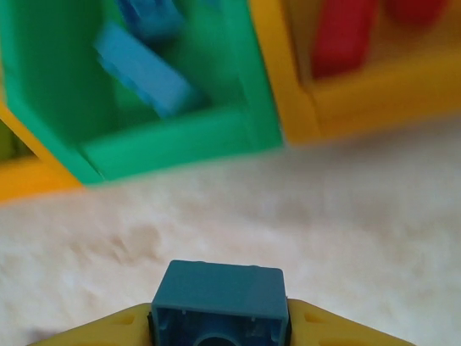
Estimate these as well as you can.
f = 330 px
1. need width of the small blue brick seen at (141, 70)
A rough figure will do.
2 cm
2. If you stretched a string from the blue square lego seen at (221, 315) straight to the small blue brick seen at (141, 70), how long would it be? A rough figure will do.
15 cm
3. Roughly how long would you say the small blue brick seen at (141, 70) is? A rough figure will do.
7 cm
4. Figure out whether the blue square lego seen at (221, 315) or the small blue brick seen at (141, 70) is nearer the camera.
the blue square lego
